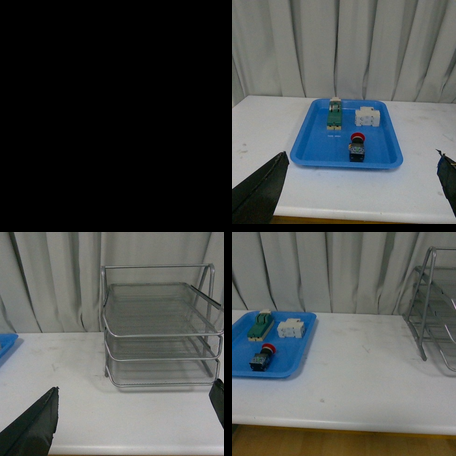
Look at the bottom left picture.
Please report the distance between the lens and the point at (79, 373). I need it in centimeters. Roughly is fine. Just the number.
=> 51
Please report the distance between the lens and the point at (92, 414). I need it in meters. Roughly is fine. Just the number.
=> 0.40
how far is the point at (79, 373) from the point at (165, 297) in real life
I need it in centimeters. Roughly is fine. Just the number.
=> 38
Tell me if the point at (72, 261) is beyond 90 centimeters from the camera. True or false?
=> false
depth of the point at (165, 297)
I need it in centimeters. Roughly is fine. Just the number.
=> 63
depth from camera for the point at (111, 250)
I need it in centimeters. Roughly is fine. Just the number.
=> 55
